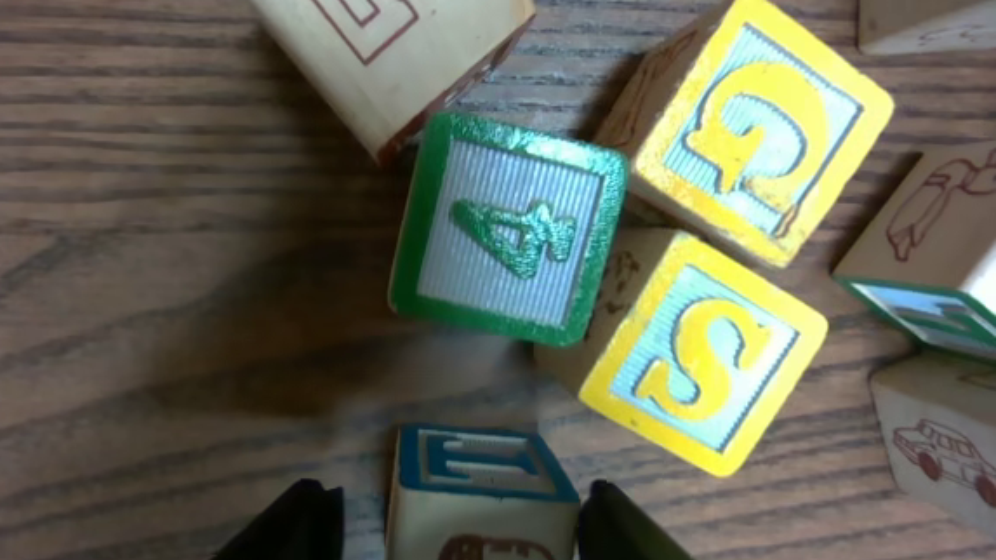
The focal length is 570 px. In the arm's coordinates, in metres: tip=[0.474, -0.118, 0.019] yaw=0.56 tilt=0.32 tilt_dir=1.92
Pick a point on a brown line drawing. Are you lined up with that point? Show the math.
Brown line drawing: at (958, 178)
Where the gripper would land: (436, 512)
Gap right in the image ~ 0.095 m
Gap up in the image ~ 0.057 m
Image right, in the arm's axes = (cos(yaw), sin(yaw)) = (cos(0.56), sin(0.56)) = (0.847, 0.531)
Image up, in the arm's axes = (-sin(yaw), cos(yaw)) = (-0.531, 0.847)
Move = gap right * image right + gap up * image up = 0.095 * (0.847, 0.531) + 0.057 * (-0.531, 0.847) = (0.050, 0.099) m
New position = tip + move = (0.474, -0.118) + (0.050, 0.099) = (0.524, -0.019) m
Distance to move = sqrt(0.050**2 + 0.099**2) = 0.111 m
Lined up (within 0.02 m)? 0.111 >= 0.02, so no
